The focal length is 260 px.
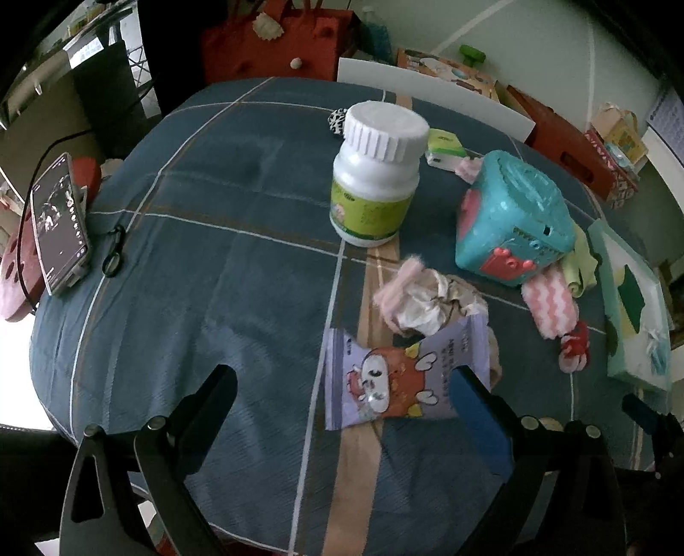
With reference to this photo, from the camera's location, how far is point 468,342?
0.443ft

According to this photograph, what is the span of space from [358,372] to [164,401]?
0.13 m

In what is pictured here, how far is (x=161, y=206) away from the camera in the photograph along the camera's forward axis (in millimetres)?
195

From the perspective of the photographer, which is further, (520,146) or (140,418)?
(520,146)

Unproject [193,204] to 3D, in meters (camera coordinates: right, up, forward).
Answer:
(-0.133, 0.081, 0.200)

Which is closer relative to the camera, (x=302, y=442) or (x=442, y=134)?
(x=302, y=442)

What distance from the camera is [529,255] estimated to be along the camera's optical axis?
0.15 m

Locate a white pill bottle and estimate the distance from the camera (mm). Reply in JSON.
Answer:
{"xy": [376, 175], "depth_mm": 140}

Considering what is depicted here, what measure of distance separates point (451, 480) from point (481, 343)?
9.7 centimetres

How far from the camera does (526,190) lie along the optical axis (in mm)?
134

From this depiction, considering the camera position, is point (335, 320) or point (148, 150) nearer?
point (335, 320)

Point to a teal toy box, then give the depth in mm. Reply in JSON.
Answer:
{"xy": [508, 217], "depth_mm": 134}

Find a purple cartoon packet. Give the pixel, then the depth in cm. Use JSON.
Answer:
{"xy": [398, 377], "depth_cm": 12.9}

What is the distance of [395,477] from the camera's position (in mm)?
133

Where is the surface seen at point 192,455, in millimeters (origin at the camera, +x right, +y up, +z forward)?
(-47, -51, 61)

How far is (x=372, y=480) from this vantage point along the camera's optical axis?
0.431ft

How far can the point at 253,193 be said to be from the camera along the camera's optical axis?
21.3cm

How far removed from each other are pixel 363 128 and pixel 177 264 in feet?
0.54

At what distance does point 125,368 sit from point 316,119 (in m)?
0.32

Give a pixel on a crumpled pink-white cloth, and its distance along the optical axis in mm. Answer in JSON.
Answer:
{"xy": [421, 305], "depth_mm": 156}

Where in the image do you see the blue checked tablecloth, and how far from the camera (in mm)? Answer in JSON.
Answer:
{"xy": [213, 278], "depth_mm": 176}

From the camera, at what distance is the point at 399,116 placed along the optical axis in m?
0.13

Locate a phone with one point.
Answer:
[59,221]
